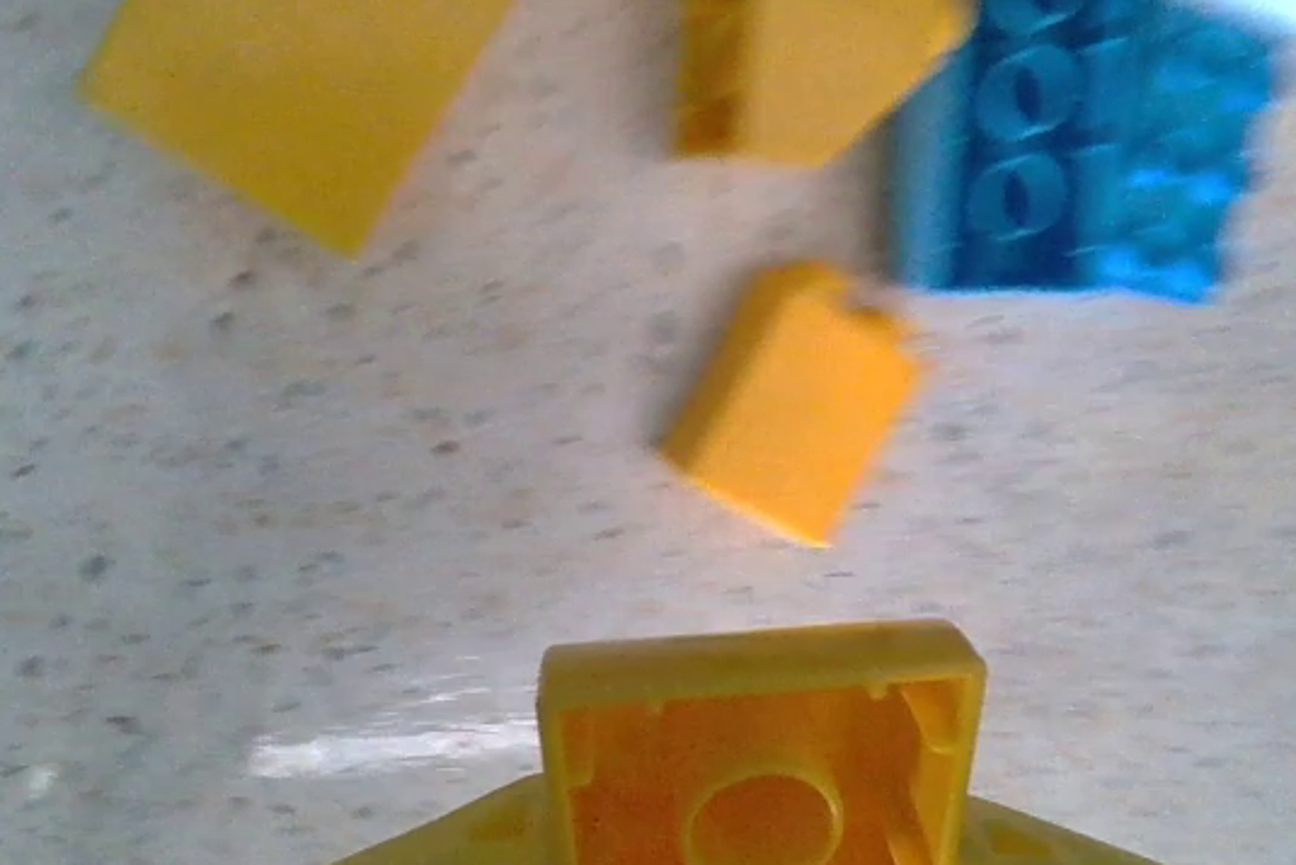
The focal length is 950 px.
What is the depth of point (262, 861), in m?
0.17
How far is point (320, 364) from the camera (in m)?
0.14
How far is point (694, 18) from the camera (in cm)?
14.3
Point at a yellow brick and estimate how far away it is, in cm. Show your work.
Location: (807, 384)
Edges: (736, 506), (851, 305)
Apparent size = √((851 - 736)² + (506 - 305)²) = 232 px
True size ≈ 3.9 cm
Depth = focal length × true size / apparent size = 950 × 3.9 / 232 = 16.0 cm
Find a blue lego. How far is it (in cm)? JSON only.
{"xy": [1071, 158], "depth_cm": 15.5}
